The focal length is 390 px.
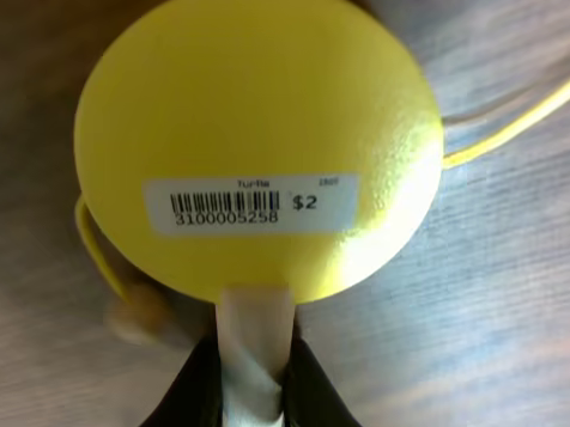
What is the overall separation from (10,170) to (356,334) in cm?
8.1

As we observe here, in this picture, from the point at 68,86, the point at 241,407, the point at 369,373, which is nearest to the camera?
the point at 68,86

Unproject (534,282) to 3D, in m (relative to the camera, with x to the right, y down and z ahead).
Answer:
(0.053, 0.015, 0.086)

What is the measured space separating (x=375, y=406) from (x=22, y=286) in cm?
10.3

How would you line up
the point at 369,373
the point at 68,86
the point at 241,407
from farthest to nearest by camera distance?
1. the point at 369,373
2. the point at 241,407
3. the point at 68,86

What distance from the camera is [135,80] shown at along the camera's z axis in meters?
0.046

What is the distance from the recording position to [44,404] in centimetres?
11.6

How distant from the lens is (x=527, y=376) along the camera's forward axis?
11.1 centimetres

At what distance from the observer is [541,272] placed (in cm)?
8.4

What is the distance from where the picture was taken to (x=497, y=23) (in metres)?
0.052

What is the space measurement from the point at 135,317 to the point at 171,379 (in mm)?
30

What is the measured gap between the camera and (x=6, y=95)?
0.180 feet

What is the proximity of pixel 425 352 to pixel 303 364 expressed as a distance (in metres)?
0.042

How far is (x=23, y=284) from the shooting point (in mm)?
81

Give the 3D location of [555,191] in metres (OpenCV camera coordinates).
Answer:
(0.047, -0.004, 0.070)

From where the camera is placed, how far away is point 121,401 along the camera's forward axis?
0.115m

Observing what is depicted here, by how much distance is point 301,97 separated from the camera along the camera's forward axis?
4.8cm

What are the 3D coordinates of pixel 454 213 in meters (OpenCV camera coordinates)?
(0.031, 0.000, 0.073)

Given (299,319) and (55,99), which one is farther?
(299,319)

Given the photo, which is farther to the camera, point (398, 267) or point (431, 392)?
point (431, 392)

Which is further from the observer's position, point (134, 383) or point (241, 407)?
point (134, 383)
